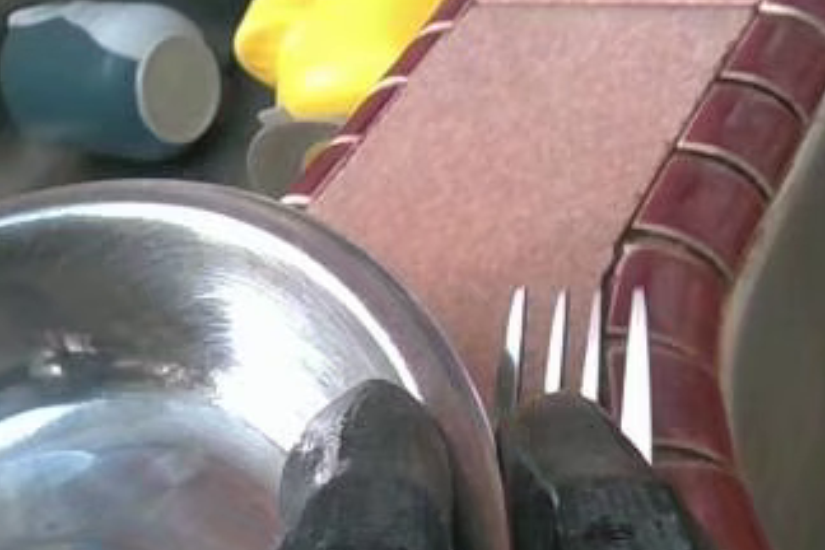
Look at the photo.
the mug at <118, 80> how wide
Probably around 2.9 in.

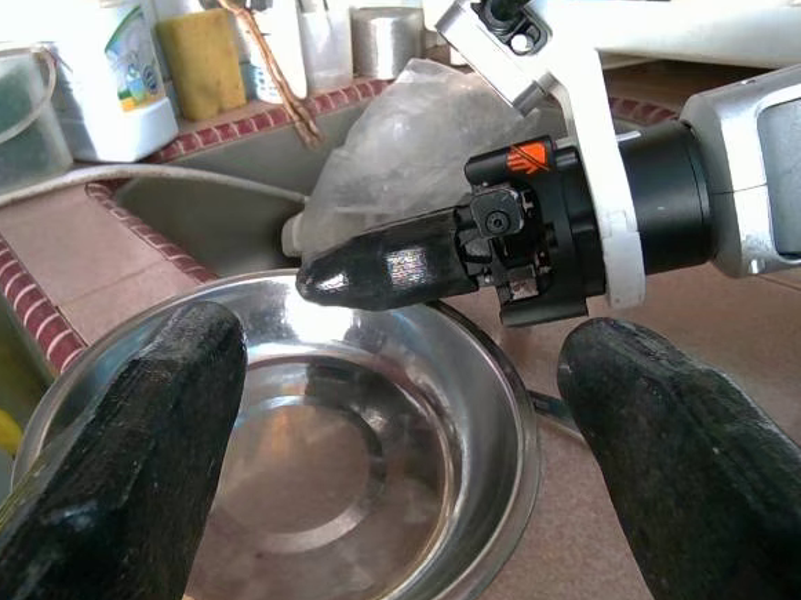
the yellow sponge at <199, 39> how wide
Probably around 2.6 in.

